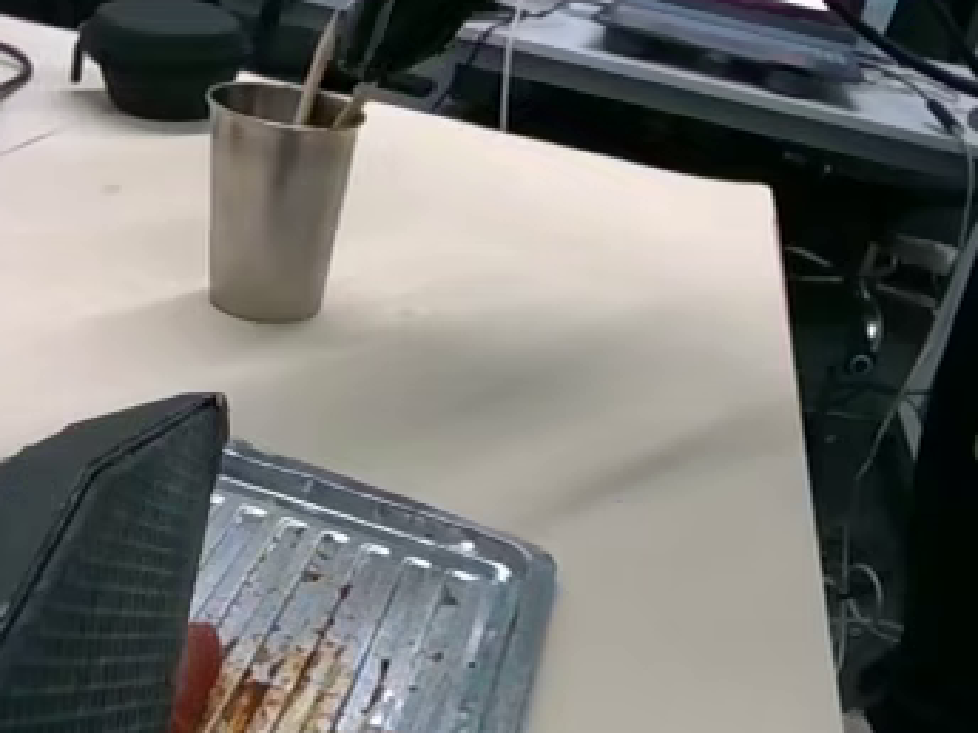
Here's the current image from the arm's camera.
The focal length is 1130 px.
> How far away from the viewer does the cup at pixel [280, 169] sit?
41.0 centimetres
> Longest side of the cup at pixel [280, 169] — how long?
9.3 centimetres
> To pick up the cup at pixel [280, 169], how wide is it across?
4.9 centimetres
